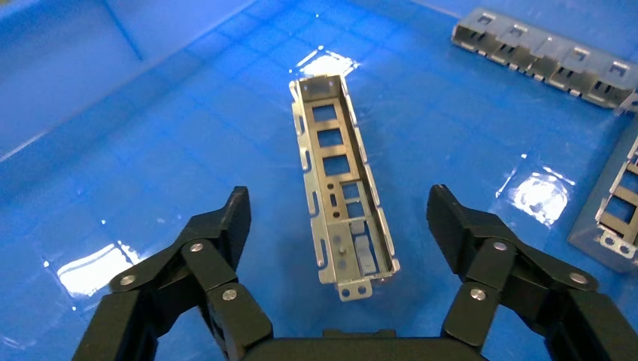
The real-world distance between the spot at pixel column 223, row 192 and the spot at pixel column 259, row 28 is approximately 0.155 m.
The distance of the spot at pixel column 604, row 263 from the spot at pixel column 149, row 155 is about 0.269 m.
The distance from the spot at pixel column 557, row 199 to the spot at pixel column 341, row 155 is 0.125 m.
